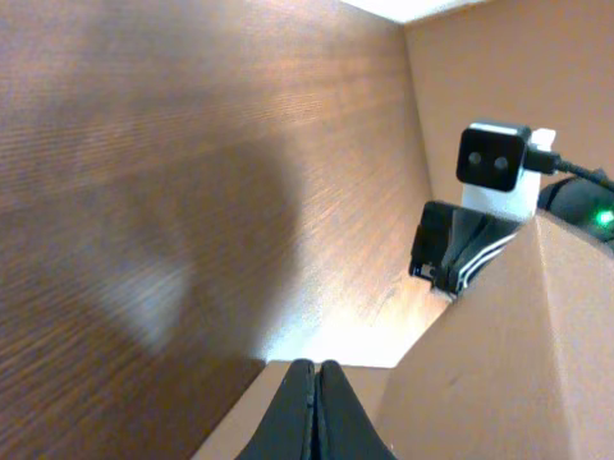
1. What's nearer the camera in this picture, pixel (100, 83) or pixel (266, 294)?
pixel (100, 83)
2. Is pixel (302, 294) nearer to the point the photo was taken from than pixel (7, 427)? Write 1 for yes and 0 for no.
0
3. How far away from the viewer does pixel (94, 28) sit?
~22.4 cm
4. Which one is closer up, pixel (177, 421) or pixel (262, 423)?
pixel (262, 423)
